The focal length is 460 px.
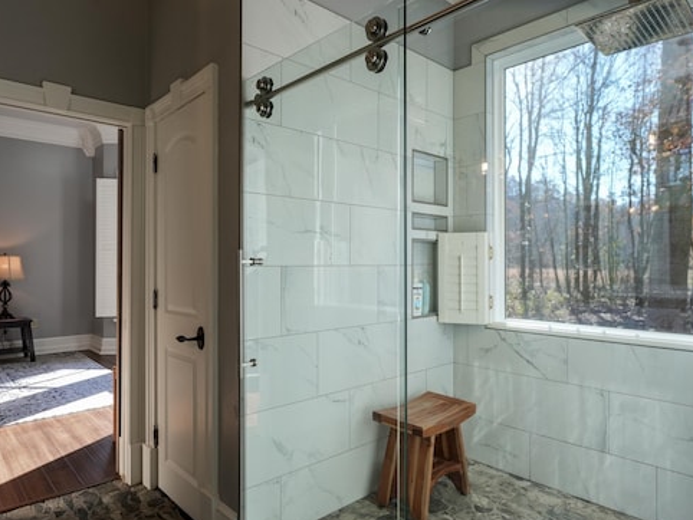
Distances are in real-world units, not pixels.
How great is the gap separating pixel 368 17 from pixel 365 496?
1990 mm

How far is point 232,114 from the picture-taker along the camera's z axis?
203 cm

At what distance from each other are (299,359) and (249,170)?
0.88m

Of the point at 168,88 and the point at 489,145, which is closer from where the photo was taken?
the point at 489,145

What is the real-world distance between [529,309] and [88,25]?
265 cm

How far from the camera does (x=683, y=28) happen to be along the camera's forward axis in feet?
4.85

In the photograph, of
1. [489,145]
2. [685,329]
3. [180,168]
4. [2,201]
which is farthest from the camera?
[2,201]

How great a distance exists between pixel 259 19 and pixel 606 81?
143cm

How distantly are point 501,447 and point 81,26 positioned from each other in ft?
9.48

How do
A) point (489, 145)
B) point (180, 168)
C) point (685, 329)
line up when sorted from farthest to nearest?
point (180, 168) → point (489, 145) → point (685, 329)

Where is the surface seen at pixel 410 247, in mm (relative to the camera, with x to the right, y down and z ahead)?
(258, -48, 1842)

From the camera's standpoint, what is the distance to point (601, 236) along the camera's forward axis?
1661 mm

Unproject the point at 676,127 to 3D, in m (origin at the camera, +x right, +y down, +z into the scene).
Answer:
(1.11, -0.45, 1.52)

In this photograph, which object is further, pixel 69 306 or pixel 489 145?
pixel 69 306

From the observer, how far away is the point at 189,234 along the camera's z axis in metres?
2.33

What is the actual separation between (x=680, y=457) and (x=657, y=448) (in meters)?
0.08

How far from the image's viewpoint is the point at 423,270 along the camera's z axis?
182 cm

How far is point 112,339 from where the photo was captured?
617 cm

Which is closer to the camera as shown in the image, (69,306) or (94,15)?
(94,15)

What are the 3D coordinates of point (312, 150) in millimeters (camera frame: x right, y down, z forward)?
(-150, -500, 2126)

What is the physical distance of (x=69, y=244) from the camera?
6.42 meters

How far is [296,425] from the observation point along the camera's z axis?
2118 millimetres

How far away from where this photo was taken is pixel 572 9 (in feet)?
5.32
